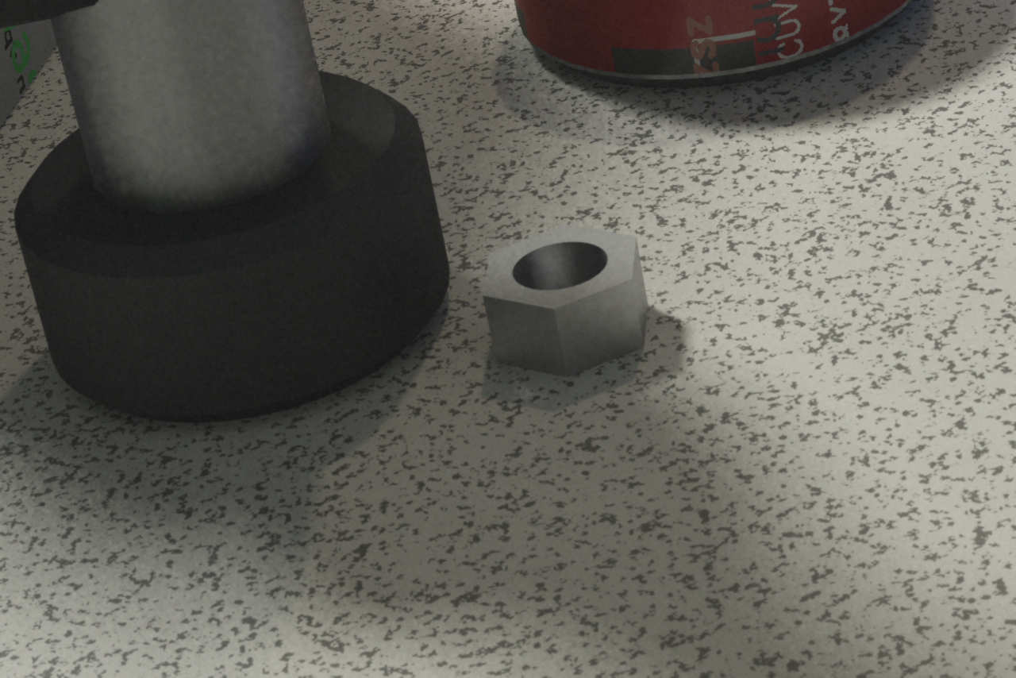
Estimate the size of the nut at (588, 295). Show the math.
True size ≈ 2.7 cm
Edges: (486, 316), (644, 285)
Apparent size = √((644 − 486)² + (316 − 285)²) = 161 px
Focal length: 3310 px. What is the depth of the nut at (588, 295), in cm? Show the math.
Distance = focal length × true size / apparent size = 3310 × 2.7 / 161 = 55.5 cm
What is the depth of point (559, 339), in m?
0.56
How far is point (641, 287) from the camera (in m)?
0.57
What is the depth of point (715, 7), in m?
0.63
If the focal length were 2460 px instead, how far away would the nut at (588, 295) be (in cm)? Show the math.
Distance = focal length × true size / apparent size = 2460 × 2.7 / 161 = 41.3 cm
